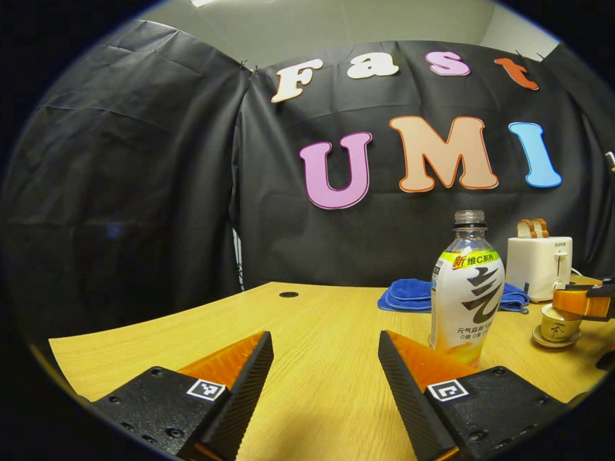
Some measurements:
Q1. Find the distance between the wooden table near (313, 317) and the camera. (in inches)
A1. About 18.9 inches from the camera.

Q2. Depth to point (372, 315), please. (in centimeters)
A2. That's 46.6 centimeters.

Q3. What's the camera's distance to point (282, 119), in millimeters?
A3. Approximately 1015 millimeters.

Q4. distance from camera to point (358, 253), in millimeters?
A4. Depth: 849 millimeters.

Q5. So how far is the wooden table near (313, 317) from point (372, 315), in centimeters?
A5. I get 13.6 centimeters.

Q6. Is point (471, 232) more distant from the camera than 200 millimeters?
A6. no

